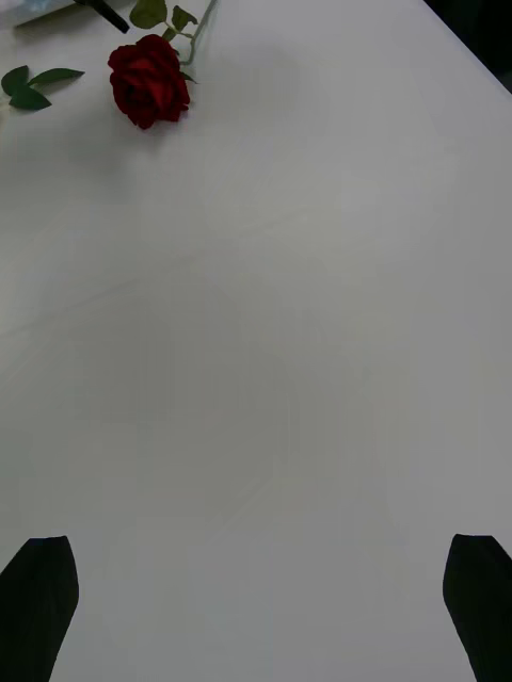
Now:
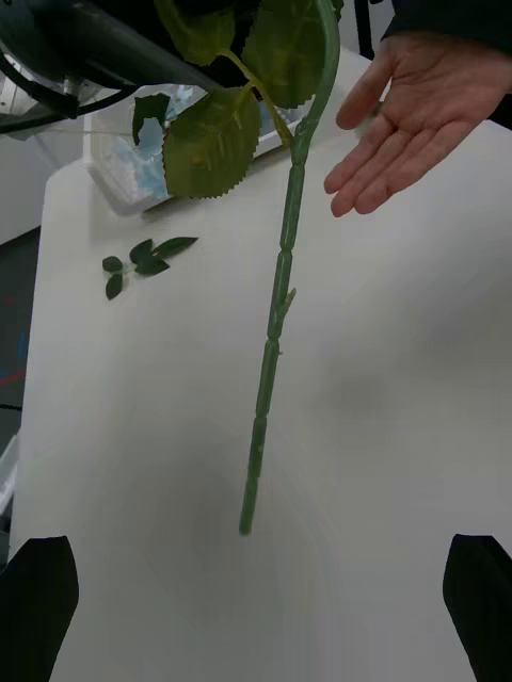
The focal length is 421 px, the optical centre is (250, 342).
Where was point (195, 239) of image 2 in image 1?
[81, 73]
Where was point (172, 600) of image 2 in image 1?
[61, 418]
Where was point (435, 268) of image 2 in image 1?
[318, 134]
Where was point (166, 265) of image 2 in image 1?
[47, 102]
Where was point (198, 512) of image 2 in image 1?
[85, 348]
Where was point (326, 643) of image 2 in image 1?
[189, 439]
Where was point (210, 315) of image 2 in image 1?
[97, 164]
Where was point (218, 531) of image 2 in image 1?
[102, 363]
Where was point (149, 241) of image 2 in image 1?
[25, 68]
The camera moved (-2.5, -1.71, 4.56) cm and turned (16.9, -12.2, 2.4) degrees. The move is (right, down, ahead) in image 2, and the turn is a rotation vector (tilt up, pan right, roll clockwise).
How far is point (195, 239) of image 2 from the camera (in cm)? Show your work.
Same point in image 1: (81, 73)
Lens distortion: small
Without the rotation = (81, 73) rotated by (-16.9, 12.2, -2.4) degrees = (186, 238)
Parallax in x = 186 - 195 = -9 px, too small to triangulate
Depth by eye: about 62.9 cm
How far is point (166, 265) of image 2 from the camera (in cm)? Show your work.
Same point in image 1: (47, 102)
Lens distortion: small
Without the rotation = (47, 102) rotated by (-16.9, 12.2, -2.4) degrees = (158, 263)
Parallax in x = 158 - 166 = -8 px, too small to triangulate
Depth by eye: about 61.0 cm
